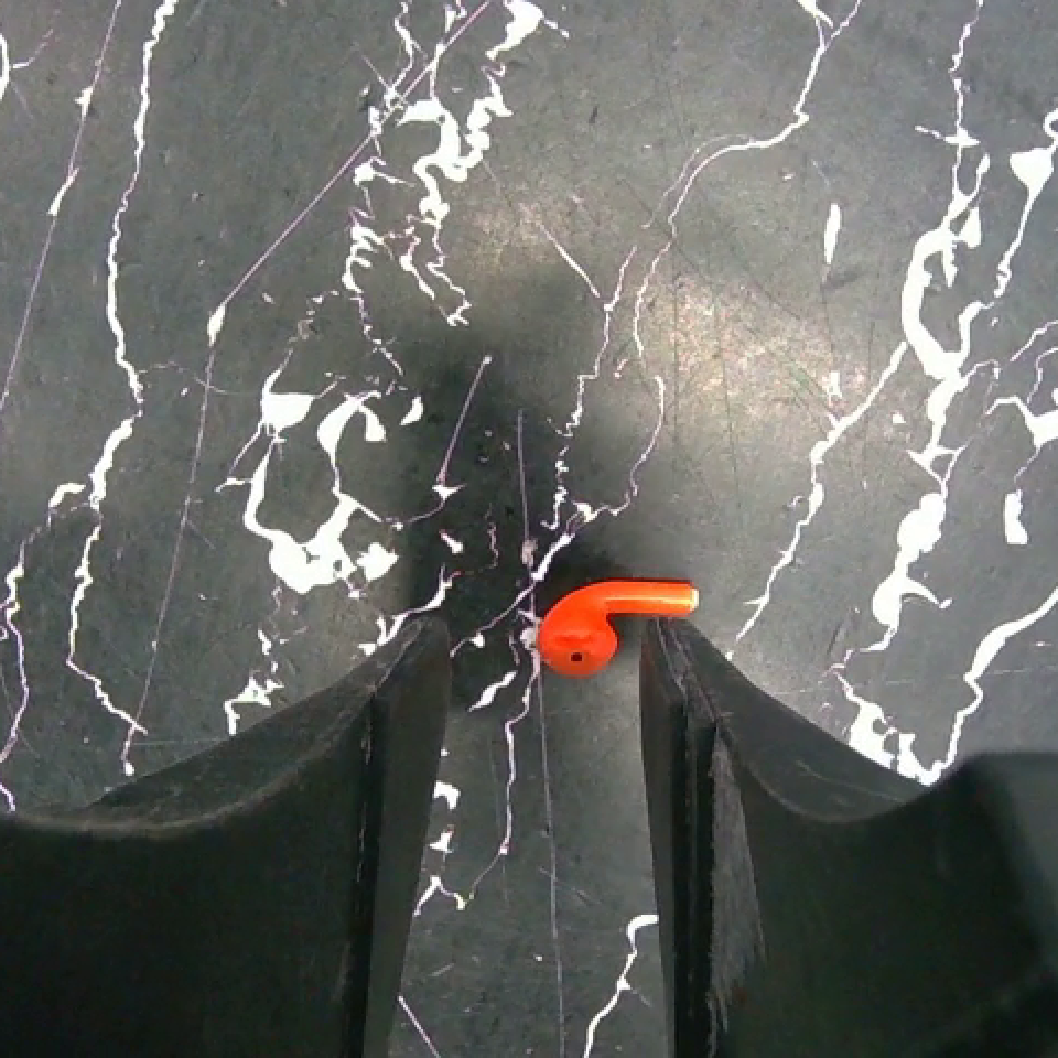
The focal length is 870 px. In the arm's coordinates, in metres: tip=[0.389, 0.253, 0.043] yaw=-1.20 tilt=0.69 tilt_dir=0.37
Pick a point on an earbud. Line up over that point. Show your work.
Earbud: pixel (576, 633)
Spot straight below the gripper: (546, 595)
Gap right in the image ≈ 0.005 m
Gap up in the image ≈ -0.005 m
Image right, in the arm's axes = (cos(yaw), sin(yaw)) = (cos(-1.20), sin(-1.20)) = (0.362, -0.932)
Image up, in the arm's axes = (-sin(yaw), cos(yaw)) = (0.932, 0.362)
Move = gap right × image right + gap up × image up = 0.005 × (0.362, -0.932) + (-0.005) × (0.932, 0.362) = (-0.003, -0.006) m
Target = tip + move = (0.389, 0.253) + (-0.003, -0.006) = (0.386, 0.247) m
Distance to move = √((-0.003)² + (-0.006)²) = 0.007 m
Lined up before moving (within 0.02 m)? 0.007 < 0.02, so yes
